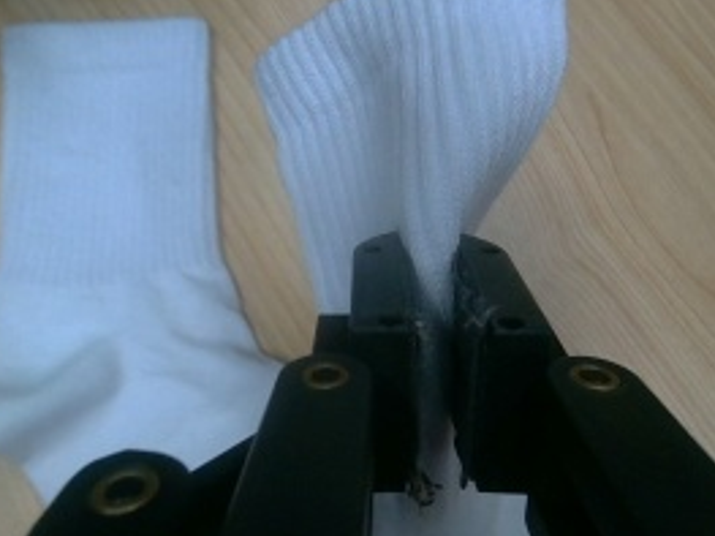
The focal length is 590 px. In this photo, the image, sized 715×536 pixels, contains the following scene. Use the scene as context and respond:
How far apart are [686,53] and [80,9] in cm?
24.4

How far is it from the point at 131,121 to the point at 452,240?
0.512 ft

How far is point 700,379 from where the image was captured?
0.207 m

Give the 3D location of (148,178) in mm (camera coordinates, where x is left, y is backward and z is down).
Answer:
(72, -203, -31)

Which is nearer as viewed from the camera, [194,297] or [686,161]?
[194,297]

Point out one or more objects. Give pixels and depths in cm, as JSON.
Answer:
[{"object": "held sock", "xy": [430, 96], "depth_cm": 9.5}]

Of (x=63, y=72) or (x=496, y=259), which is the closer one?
(x=496, y=259)

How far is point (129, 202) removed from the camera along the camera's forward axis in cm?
20.0

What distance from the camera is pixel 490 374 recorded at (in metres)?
0.075

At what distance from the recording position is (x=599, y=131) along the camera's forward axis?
22.9 cm

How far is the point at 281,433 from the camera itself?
2.42 inches

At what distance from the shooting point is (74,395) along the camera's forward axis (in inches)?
7.05

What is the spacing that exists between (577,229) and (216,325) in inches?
5.25

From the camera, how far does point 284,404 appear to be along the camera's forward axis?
66 millimetres

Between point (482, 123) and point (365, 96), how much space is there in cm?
2.3

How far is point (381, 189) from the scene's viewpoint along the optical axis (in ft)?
0.337

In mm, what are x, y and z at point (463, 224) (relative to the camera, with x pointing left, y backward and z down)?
(-18, -98, -7)

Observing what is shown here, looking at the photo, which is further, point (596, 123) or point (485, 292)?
point (596, 123)
